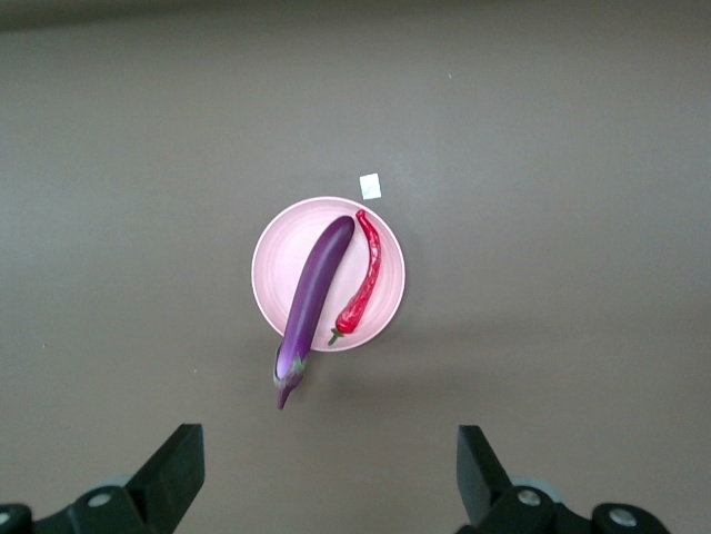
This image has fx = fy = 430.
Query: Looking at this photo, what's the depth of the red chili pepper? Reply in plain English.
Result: Approximately 55.6 centimeters.
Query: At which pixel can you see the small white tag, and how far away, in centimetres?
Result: x=370, y=186, 56.4 centimeters
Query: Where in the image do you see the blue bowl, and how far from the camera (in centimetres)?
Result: I can't answer that: there isn't a blue bowl in the photo.
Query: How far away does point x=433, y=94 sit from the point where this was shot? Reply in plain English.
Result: About 54.9 centimeters.
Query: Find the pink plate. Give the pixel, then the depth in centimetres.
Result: x=276, y=267, 56.8 centimeters
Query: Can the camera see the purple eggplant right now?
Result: yes
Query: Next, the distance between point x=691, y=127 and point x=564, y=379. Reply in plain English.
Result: ~35.2 centimeters
